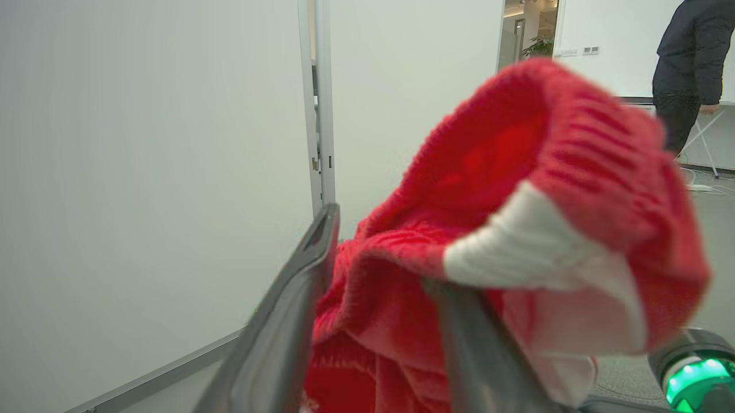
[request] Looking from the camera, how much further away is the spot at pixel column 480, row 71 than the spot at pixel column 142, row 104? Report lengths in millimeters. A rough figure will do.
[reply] 669 mm
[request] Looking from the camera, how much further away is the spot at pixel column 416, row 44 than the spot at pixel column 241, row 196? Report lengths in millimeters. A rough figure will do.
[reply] 237 mm
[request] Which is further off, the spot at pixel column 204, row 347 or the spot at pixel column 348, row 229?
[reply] the spot at pixel column 348, row 229
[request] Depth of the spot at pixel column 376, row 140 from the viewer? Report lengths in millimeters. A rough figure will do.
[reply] 869 mm
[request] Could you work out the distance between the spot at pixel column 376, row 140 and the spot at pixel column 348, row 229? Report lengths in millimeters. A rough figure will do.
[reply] 287 mm
